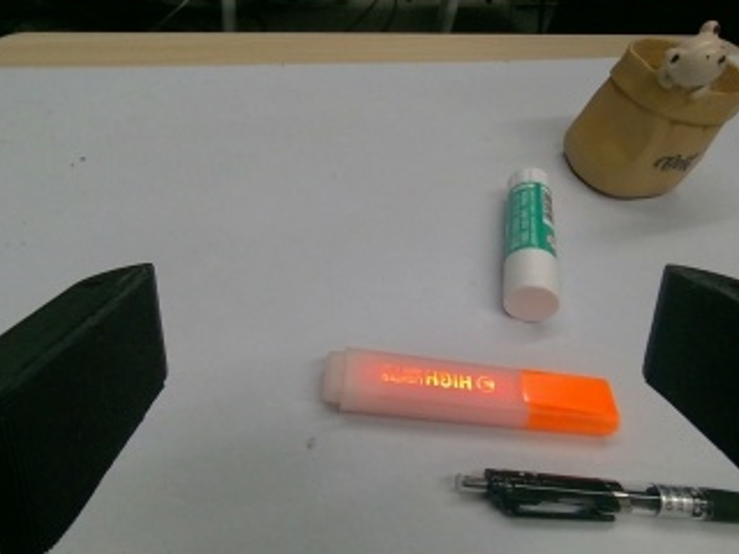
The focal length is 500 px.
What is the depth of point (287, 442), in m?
0.187
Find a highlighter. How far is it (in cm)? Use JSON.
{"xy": [379, 384], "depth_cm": 19.4}
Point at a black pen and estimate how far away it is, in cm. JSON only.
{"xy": [530, 495], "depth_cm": 18.1}
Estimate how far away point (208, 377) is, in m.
0.199
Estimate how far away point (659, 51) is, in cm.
30.6
